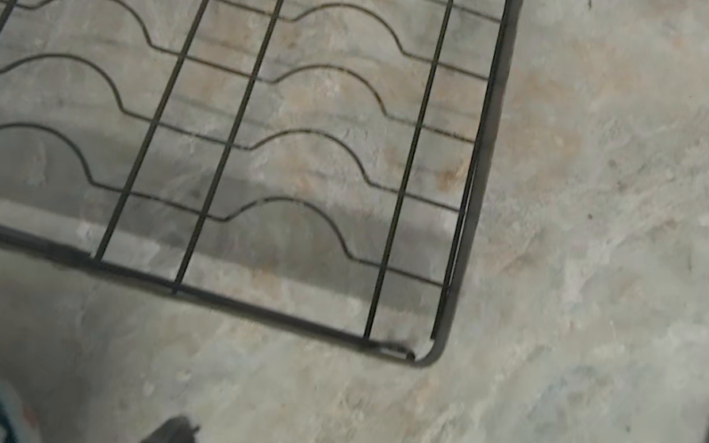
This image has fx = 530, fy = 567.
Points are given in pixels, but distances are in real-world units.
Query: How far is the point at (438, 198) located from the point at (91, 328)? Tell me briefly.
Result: It's about 7.1 inches.
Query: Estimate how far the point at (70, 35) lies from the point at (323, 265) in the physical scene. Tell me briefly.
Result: Around 7.2 inches.
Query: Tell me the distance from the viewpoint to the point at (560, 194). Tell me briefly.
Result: Looks like 11.6 inches.
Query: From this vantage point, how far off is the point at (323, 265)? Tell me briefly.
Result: I'd estimate 11.7 inches.
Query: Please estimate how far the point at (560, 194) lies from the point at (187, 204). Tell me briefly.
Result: Roughly 8.0 inches.
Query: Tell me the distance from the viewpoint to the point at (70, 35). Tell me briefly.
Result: Roughly 12.6 inches.
